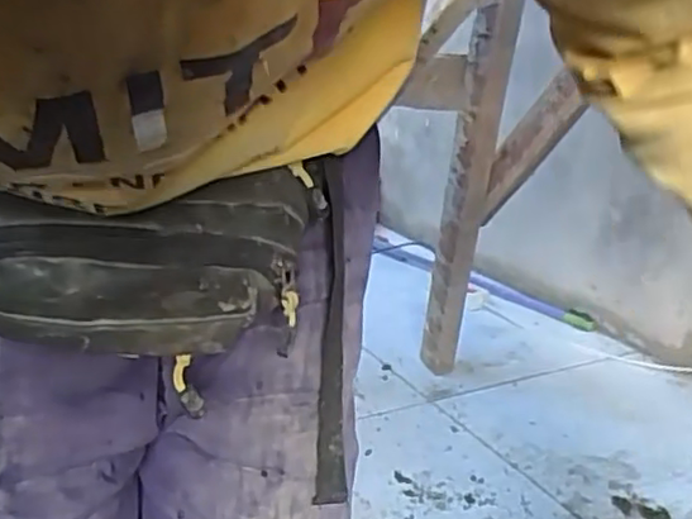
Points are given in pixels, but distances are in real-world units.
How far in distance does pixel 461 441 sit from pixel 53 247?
39.27 inches

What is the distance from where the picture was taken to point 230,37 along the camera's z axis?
23.3 cm

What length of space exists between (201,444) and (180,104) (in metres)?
0.28

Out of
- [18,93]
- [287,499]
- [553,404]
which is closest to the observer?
[18,93]

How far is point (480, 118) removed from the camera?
3.949 ft

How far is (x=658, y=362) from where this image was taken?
1.55 m

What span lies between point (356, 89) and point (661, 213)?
1.26 m

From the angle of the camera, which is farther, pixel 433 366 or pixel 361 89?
pixel 433 366

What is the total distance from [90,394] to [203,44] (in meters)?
0.27

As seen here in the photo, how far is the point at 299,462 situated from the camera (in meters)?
0.49

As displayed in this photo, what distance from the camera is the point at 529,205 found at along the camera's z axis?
1.82 metres

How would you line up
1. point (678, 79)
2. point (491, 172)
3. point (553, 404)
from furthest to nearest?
point (553, 404)
point (491, 172)
point (678, 79)

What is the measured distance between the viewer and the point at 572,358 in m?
1.56

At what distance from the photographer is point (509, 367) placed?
4.985ft

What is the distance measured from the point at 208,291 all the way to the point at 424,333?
1.12m

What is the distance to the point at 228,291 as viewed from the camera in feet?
1.27

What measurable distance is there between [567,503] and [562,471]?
0.263ft

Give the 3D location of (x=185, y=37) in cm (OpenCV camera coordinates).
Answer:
(-4.8, -6.6, 22.4)

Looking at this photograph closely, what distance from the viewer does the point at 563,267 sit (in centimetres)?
175.0

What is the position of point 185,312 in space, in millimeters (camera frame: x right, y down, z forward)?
(-82, 27, 383)

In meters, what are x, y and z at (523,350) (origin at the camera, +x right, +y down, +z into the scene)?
(0.362, 0.186, 1.589)

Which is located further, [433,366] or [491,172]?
[433,366]

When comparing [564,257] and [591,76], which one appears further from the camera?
[564,257]
